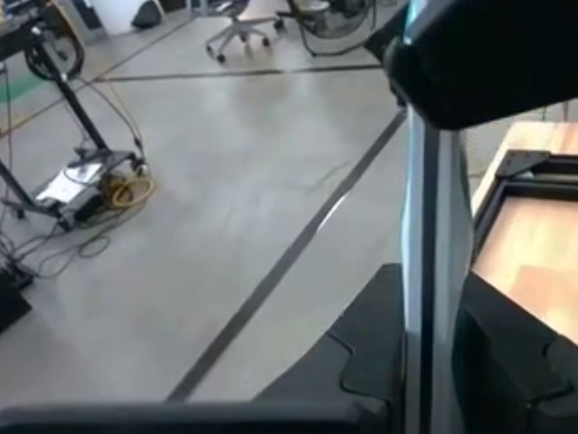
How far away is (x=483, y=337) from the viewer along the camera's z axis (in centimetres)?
7.6

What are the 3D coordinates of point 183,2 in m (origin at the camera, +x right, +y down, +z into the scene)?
(-1.105, -2.293, 5.924)

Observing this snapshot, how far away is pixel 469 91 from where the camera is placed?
0.060 meters

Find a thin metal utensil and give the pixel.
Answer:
[419, 190]

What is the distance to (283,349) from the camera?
5.891 ft

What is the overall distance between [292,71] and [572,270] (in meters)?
3.427

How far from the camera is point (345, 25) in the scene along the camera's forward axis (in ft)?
13.371

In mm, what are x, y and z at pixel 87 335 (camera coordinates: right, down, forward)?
(-766, 458, 2268)

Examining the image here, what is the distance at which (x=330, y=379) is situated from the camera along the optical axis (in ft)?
0.208

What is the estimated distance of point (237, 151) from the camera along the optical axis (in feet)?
10.137

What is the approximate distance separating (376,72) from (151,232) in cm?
161.9

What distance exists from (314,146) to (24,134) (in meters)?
2.528

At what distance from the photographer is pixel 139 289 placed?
2.391 m

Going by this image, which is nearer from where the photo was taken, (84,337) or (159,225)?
(84,337)

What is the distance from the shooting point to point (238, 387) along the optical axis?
68.87 inches

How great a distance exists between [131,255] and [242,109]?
1.321 meters

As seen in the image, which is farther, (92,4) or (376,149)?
(92,4)

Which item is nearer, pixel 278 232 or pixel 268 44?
pixel 278 232
